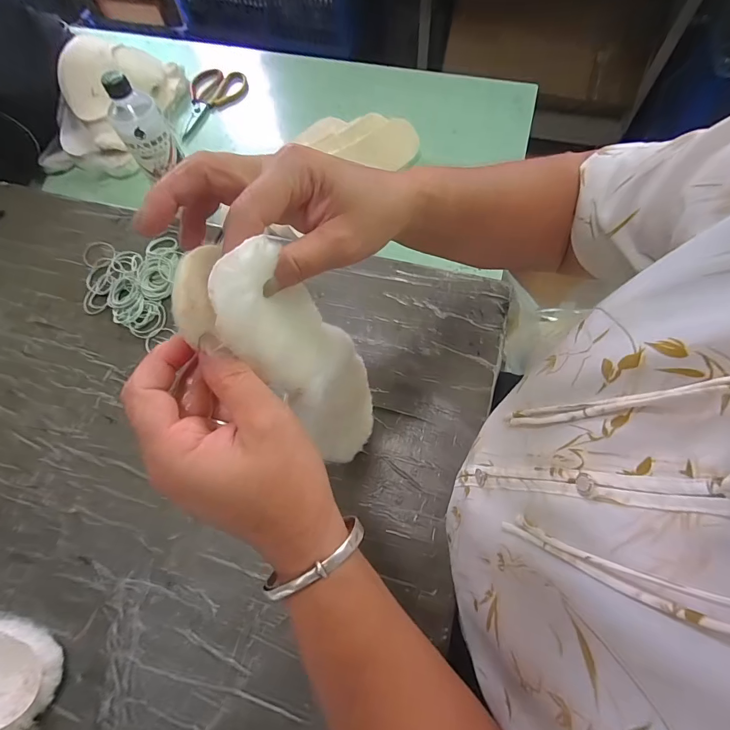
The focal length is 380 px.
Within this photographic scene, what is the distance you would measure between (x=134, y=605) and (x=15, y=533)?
0.166 meters

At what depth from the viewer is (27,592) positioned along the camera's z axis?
1.298ft

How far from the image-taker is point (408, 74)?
0.727 metres

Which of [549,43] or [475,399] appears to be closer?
[475,399]

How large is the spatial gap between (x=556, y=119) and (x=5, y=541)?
179.6 cm

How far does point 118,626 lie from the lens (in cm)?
38.0

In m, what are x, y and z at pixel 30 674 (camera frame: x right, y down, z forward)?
(-0.310, 0.287, 0.357)

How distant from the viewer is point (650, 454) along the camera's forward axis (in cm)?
21.6

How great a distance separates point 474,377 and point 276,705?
0.372 metres

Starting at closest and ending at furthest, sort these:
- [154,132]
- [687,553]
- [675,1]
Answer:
[687,553]
[154,132]
[675,1]

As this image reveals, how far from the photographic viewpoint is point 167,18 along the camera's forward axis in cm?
137.1

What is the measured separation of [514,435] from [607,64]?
4.946 ft

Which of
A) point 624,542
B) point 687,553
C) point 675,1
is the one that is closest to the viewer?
point 687,553

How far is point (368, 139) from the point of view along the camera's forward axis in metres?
0.598

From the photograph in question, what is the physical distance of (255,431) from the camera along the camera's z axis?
0.177m

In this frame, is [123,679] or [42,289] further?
[42,289]

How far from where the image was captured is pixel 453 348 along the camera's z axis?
0.462 m

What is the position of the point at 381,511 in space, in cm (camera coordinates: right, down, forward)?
(1.7, 15.3, 40.2)

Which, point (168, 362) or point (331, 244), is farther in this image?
point (331, 244)

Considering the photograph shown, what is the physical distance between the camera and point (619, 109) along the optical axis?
4.332 ft

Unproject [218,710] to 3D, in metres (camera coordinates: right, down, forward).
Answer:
(-0.132, 0.312, 0.347)

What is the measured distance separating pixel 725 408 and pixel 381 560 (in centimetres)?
30.8

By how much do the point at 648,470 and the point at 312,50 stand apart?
1.737 metres
